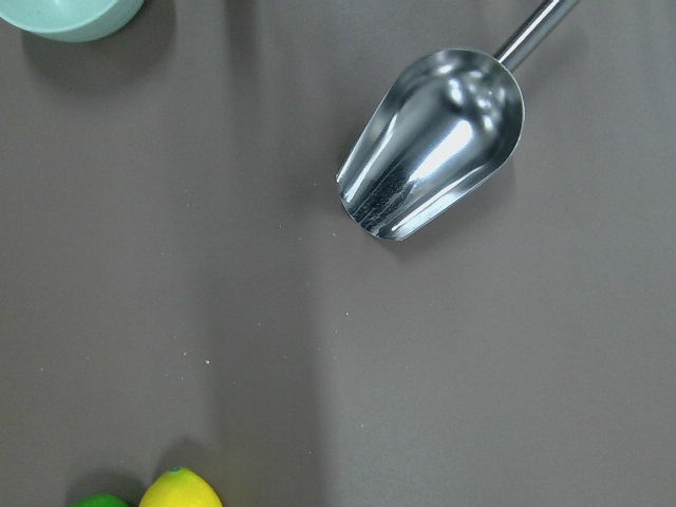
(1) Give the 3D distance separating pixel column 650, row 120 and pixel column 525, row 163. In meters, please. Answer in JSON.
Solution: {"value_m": 0.096}
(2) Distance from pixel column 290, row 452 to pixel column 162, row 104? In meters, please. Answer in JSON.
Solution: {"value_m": 0.297}
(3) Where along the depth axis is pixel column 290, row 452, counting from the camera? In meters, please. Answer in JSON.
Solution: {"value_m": 0.380}
